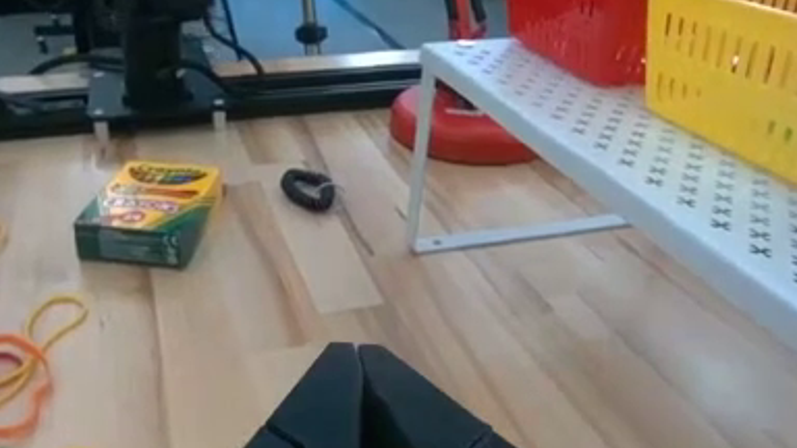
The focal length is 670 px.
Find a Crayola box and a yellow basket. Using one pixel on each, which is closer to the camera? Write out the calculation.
Crayola box: at (138, 227), depth ≈ 42.8 cm
Yellow basket: at (775, 34), depth ≈ 22.7 cm
Comparison: 22.7 < 42.8
Closer to the camera: yellow basket
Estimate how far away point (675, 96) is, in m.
0.282
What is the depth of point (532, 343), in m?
0.379
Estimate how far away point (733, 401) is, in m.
0.341
